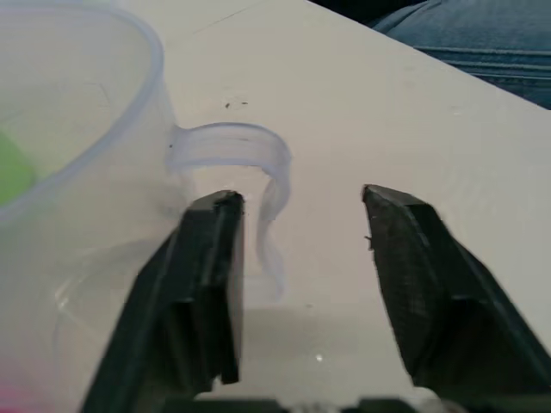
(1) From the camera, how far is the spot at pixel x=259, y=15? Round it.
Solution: 12 inches
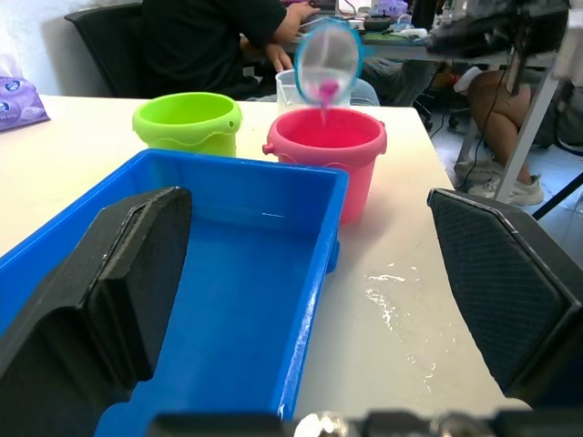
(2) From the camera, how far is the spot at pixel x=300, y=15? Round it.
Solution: 40 inches
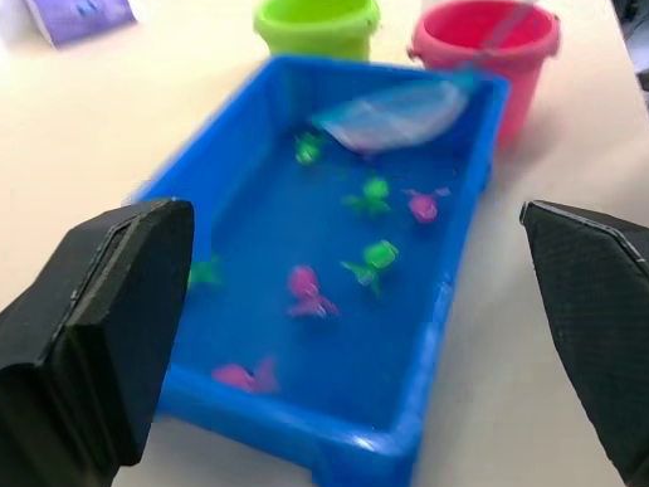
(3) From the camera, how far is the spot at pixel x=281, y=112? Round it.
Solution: 16 inches
